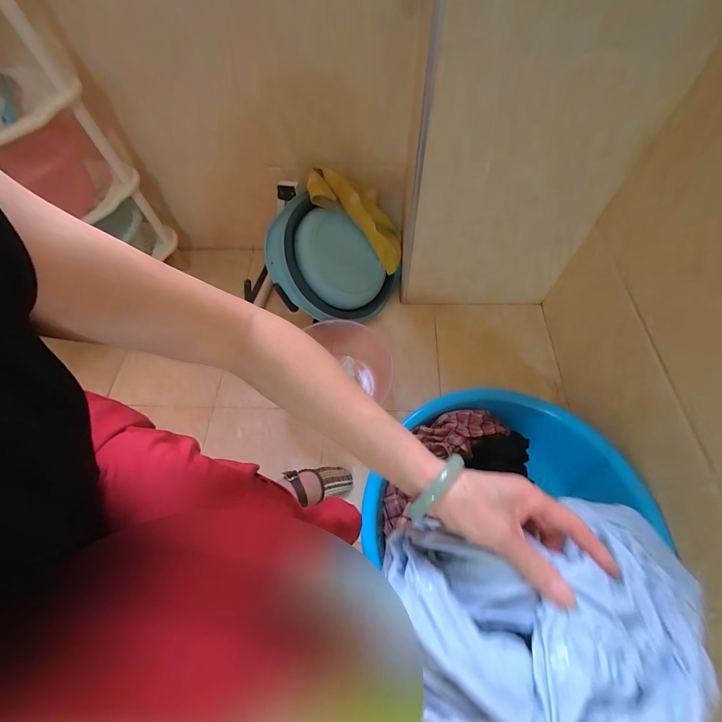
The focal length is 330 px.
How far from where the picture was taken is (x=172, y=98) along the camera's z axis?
760mm

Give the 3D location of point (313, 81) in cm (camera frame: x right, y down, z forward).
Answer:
(-9.9, -58.5, 69.0)

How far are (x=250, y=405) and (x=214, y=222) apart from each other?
0.627 m

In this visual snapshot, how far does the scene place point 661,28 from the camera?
47.1cm

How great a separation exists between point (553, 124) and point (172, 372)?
3.221 feet

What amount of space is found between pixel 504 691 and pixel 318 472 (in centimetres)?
56.6

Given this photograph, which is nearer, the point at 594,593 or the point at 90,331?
the point at 90,331

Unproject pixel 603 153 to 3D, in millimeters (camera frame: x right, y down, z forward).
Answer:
(433, -371, 589)

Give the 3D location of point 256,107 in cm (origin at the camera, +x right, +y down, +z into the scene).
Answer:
(-23.9, -57.9, 75.3)

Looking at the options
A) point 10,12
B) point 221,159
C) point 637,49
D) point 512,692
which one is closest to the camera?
point 512,692

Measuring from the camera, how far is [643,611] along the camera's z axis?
0.774 feet

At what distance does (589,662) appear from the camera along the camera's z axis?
207 millimetres

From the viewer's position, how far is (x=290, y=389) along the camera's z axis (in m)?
0.294

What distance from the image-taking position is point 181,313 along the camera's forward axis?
0.245 m

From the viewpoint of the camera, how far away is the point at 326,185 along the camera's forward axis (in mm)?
811

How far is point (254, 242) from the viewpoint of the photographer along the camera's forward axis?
1.119 metres

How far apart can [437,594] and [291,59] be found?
34.17 inches

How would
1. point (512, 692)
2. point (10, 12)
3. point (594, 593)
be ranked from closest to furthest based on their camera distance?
point (512, 692), point (594, 593), point (10, 12)

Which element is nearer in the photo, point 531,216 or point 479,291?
point 531,216

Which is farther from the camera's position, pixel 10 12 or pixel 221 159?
pixel 221 159

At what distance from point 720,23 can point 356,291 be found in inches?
28.47

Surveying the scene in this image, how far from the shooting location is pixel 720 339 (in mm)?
474

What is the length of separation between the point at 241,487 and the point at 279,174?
876 mm
